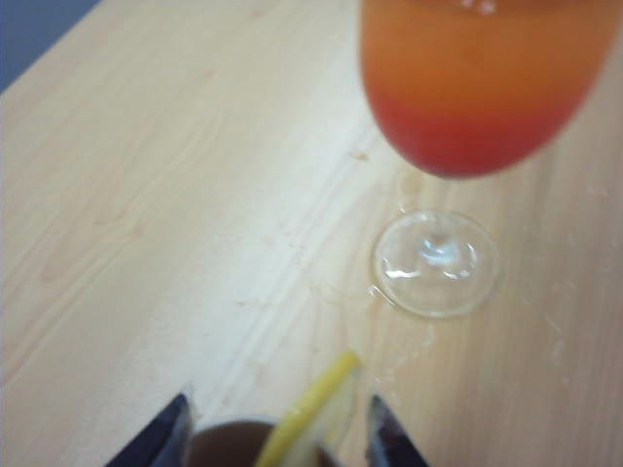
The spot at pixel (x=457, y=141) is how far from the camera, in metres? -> The depth is 0.132m.
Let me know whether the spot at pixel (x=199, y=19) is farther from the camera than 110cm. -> No
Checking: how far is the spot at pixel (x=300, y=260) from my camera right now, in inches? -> About 11.2in from the camera.
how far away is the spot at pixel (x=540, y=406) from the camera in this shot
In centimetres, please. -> The depth is 21.8cm.
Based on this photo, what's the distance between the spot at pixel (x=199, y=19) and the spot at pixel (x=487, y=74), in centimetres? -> Roughly 41.4cm in a straight line.
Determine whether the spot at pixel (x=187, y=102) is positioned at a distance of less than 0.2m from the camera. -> No
